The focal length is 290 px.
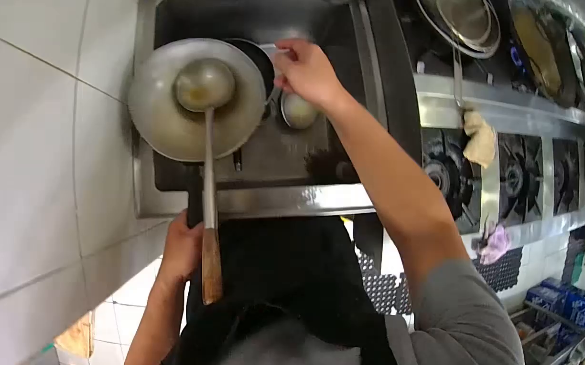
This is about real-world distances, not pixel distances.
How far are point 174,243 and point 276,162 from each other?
651 millimetres

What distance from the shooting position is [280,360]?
0.854 feet

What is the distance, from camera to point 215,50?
1.873 feet

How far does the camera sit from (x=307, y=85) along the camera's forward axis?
42.6 centimetres

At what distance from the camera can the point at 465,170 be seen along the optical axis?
0.80 meters

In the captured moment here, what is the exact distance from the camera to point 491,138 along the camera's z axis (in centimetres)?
74.5

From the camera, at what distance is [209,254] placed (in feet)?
1.37

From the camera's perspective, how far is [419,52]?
2.041 feet

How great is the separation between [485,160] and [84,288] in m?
1.04

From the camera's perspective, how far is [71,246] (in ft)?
1.12

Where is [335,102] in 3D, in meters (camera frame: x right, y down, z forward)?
(0.065, -0.115, 0.415)

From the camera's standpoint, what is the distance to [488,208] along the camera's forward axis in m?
0.79

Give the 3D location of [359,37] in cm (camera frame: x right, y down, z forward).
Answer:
(18.5, -36.1, 66.9)

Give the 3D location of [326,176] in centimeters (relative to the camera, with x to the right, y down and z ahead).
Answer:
(12.3, -2.3, 107.2)
